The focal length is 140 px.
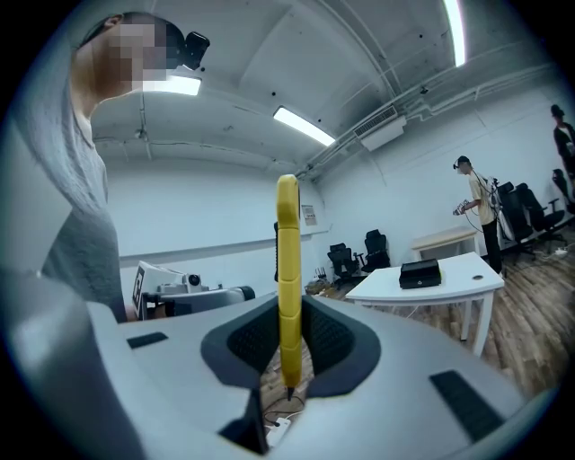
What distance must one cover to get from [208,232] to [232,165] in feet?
4.57

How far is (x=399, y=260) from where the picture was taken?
7.573 feet

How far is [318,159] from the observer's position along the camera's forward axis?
2.97 metres

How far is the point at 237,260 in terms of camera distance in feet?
6.96

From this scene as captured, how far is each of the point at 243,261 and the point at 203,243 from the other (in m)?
0.70

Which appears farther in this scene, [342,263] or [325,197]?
[325,197]

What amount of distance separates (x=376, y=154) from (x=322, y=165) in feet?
4.36

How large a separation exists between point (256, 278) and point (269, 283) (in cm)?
28.3

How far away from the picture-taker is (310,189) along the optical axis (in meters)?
3.64

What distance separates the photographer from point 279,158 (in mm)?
2633

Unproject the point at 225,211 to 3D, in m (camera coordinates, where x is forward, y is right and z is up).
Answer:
(2.138, -1.106, 0.277)

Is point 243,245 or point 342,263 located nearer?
point 243,245

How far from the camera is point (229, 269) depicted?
2003 millimetres

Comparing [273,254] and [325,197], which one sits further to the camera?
[325,197]

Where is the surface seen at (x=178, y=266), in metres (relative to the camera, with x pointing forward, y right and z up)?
(1.562, -1.616, -0.548)

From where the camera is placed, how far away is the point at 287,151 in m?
2.68

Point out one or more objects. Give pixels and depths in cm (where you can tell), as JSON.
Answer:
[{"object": "knife", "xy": [287, 270], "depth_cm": 8.6}, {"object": "small box", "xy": [420, 274]}]

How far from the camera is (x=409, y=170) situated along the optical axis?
2000 millimetres
